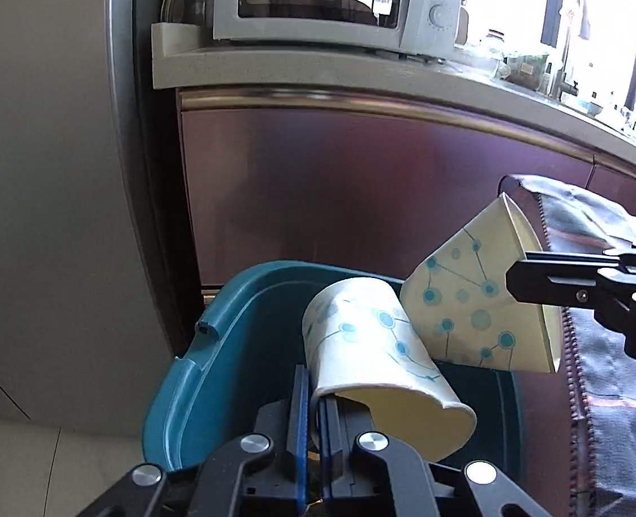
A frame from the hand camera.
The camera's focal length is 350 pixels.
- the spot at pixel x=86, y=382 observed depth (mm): 540
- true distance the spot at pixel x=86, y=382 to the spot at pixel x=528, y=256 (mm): 720
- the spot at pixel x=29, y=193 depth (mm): 314
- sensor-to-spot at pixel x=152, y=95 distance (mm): 378
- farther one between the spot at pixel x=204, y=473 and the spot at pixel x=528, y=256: spot at pixel x=528, y=256
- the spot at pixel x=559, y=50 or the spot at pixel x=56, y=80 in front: spot at pixel x=56, y=80
